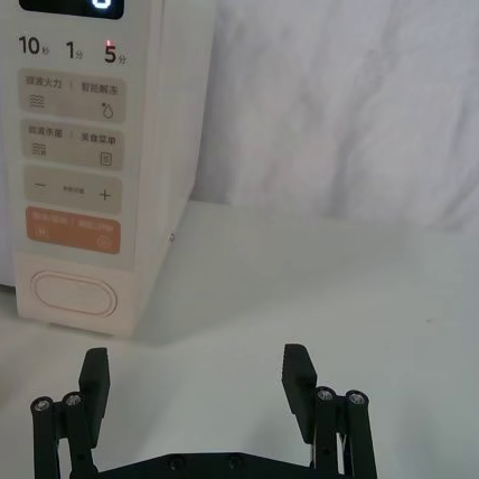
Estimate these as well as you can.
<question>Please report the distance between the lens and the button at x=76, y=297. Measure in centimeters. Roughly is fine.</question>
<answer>28 centimeters.</answer>
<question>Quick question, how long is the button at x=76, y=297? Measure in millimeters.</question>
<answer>57 millimeters.</answer>
